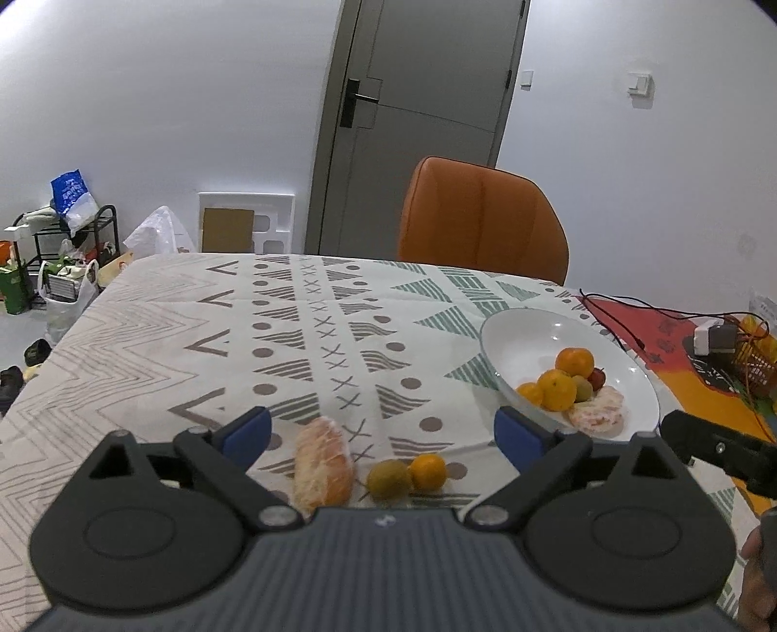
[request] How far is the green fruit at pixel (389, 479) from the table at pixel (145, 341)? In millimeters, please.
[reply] 253 mm
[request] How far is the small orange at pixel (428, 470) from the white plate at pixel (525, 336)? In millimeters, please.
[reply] 223 mm
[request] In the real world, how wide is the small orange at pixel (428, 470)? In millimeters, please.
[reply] 24 mm
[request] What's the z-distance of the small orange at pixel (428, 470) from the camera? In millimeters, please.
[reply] 213 mm
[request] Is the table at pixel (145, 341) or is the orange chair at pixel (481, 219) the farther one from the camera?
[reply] the orange chair
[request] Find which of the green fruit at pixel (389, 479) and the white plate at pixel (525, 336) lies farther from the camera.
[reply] the white plate
